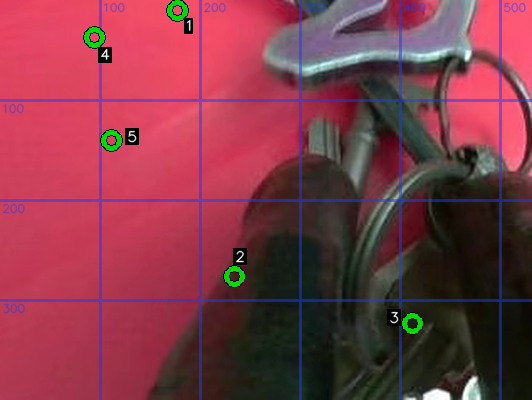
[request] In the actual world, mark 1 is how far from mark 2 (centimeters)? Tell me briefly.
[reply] Measured point to point, mark 1 and mark 2 are 7.1 cm apart.
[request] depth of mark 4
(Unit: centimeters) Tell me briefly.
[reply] The distance between the lens and mark 4 is 12.4 cm.
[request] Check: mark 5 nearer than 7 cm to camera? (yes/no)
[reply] No.
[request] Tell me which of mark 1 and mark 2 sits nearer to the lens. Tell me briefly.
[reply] Mark 1 and mark 2 differ in depth, and the closer of them is mark 2.
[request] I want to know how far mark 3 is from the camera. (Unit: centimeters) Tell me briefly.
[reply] The depth of mark 3 is 10.5 cm.
